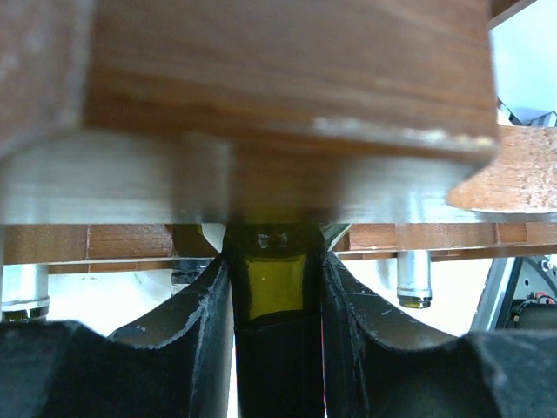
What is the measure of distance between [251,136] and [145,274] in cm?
23.7

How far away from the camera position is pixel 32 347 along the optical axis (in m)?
0.033

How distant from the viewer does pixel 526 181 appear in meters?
0.064

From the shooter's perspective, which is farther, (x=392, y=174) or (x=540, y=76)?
(x=540, y=76)

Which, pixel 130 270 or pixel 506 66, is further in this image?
pixel 506 66

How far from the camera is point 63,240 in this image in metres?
0.119

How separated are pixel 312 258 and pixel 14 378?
9.1 centimetres

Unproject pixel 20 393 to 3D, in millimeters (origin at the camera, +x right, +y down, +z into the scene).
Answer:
(-21, 15, 30)

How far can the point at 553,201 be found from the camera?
63 mm

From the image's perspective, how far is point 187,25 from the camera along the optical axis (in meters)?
0.041

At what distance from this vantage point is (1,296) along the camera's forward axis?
0.107 metres

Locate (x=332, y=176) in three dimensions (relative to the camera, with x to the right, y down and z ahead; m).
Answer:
(0.009, -0.005, 0.061)

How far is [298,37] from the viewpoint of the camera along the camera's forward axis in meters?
0.045

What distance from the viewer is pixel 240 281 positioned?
0.116 m

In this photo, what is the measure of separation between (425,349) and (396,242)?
0.147m

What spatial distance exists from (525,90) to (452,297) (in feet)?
1.052

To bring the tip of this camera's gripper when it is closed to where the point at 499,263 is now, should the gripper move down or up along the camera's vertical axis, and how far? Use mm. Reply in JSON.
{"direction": "down", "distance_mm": 42}

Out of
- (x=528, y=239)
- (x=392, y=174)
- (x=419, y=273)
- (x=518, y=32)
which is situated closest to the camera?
(x=392, y=174)

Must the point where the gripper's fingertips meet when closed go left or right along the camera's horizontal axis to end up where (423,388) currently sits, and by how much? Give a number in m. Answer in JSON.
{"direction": "right", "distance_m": 0.020}

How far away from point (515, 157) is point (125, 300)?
0.245 meters

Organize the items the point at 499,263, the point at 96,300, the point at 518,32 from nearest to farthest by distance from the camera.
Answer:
the point at 96,300 < the point at 499,263 < the point at 518,32

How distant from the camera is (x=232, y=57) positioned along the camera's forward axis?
4.2 cm

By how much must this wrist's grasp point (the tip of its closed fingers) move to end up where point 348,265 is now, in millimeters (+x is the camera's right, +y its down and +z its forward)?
(62, 30, 183)

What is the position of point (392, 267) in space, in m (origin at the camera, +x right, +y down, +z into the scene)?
(0.106, 0.055, 0.353)

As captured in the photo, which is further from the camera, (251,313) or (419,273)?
(419,273)

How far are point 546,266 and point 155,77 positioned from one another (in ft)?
1.730

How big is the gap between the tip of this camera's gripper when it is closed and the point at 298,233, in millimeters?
37
